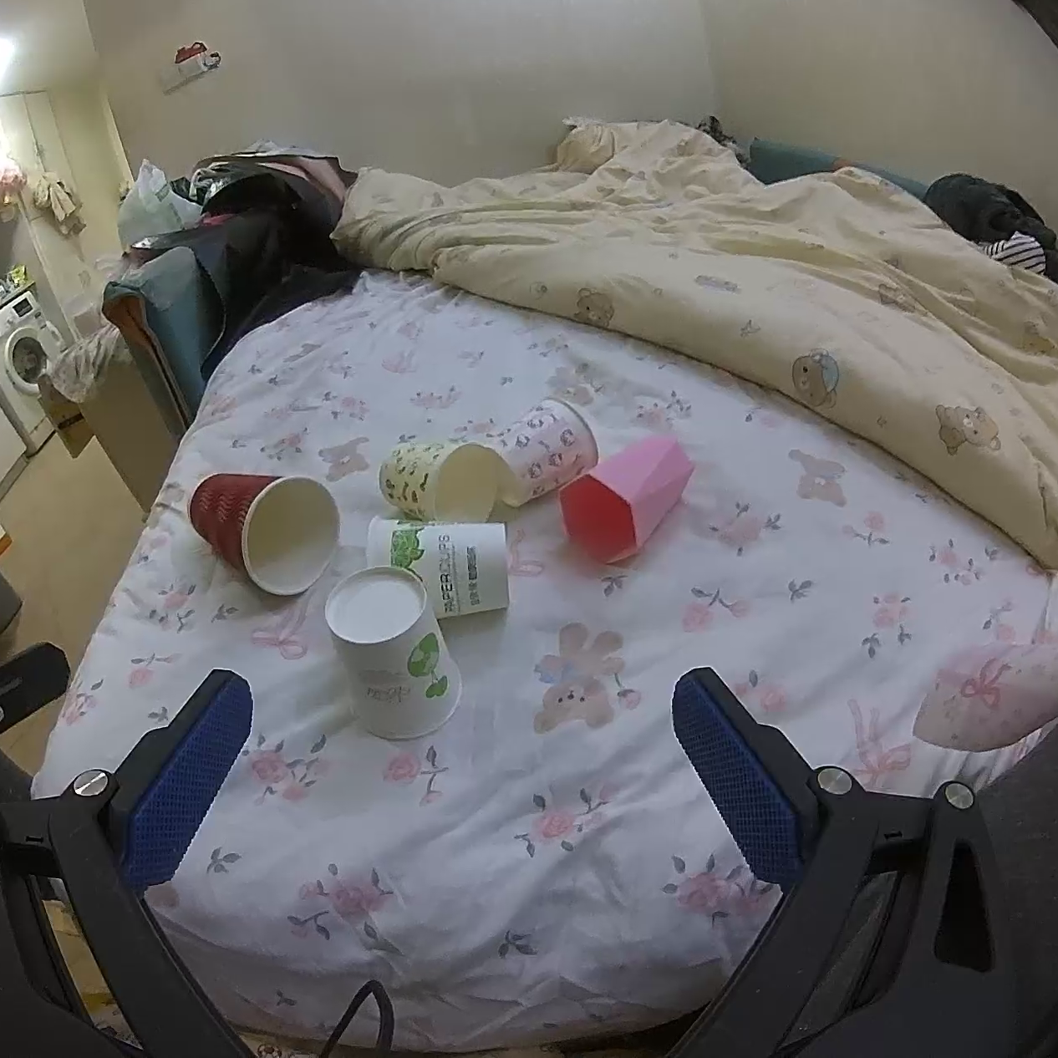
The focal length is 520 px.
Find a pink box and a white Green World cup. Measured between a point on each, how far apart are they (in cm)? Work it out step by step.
Pink box: pixel (623, 497), depth ~ 30.7 cm
White Green World cup: pixel (461, 562), depth ~ 29.5 cm
Difference across the image ~ 10.7 cm
Depth difference = 30.7 - 29.5 = 1.2 cm
Straight-line distance = sqrt(difference across the image**2 + depth difference**2) = sqrt(10.7**2 + 1.2**2) = 10.8 cm
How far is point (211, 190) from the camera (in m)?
0.99
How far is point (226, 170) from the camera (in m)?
1.05
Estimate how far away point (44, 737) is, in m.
0.83
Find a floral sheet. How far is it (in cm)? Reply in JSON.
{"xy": [531, 886], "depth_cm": 19.1}
